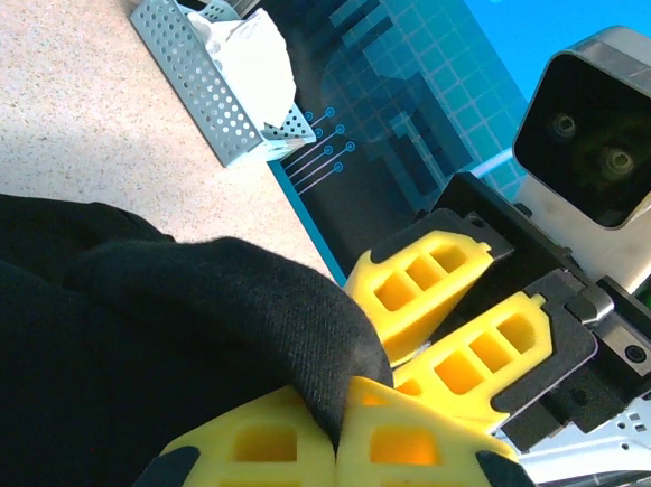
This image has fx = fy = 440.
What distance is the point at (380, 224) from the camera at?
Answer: about 0.781m
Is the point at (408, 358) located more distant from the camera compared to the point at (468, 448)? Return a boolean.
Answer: true
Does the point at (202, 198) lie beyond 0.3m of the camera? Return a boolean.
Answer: true
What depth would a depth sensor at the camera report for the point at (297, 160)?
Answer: about 0.823m
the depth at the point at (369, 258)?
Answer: about 0.140m
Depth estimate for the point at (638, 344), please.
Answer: about 0.139m
